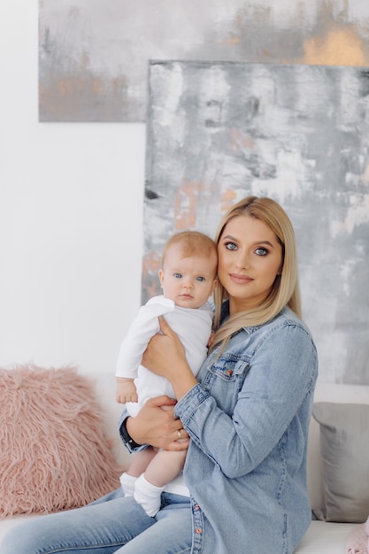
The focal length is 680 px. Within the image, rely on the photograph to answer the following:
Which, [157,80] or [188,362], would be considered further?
[157,80]

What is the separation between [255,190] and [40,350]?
3.66 ft

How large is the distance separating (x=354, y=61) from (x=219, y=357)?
1455 millimetres

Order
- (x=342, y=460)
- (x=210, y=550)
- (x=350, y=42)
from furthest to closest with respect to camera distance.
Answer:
(x=350, y=42)
(x=342, y=460)
(x=210, y=550)

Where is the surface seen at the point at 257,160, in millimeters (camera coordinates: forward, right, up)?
(2682, 285, 457)

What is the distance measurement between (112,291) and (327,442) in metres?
1.11

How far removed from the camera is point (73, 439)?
2.24 metres

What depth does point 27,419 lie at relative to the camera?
223cm

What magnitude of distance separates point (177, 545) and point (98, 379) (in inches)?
37.5

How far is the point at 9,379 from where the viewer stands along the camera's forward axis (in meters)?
2.31

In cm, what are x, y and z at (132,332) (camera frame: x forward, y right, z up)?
(181, -14, -15)

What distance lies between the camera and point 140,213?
2.78 metres

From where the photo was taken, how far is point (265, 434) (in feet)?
5.30

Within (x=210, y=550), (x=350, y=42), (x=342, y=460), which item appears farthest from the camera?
(x=350, y=42)

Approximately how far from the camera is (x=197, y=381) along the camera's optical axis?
1.75 metres

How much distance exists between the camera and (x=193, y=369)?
72.0 inches

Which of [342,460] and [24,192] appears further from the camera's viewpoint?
[24,192]

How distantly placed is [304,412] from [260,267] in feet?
1.29

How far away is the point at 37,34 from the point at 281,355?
1808 millimetres

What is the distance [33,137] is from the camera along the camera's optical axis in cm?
281

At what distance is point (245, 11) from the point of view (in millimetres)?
2646

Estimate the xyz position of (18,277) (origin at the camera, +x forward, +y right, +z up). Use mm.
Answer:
(2863, -698, -2)

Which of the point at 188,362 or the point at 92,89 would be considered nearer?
the point at 188,362
